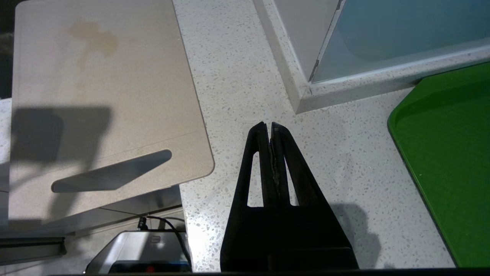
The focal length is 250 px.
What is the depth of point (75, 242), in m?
1.05
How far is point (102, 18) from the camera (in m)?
0.40
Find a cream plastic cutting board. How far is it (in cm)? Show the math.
Location: (107, 95)
Edge pixels: (12, 112), (201, 112)
Span in pixels = 201 − 12 = 189 px
Physical span ≈ 27.0 cm
Distance from the camera = focal length × physical span ÷ span in pixels = 250 × 27.0 ÷ 189 = 35.7 cm
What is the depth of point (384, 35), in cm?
25.0
